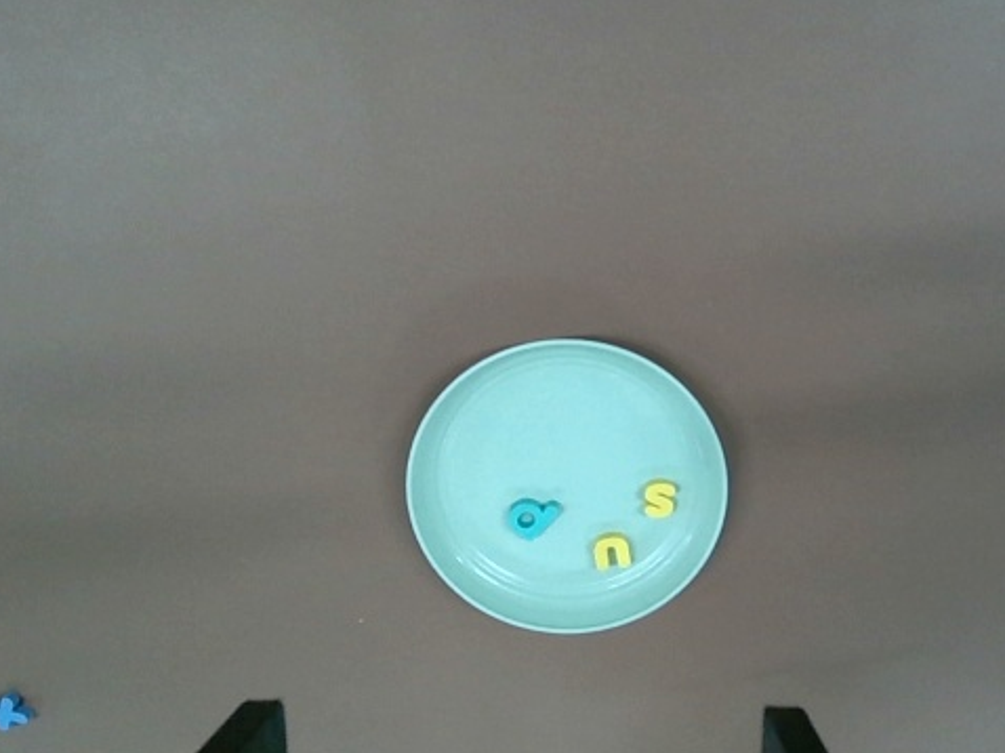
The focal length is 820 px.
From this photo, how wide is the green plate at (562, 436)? About 199 mm.
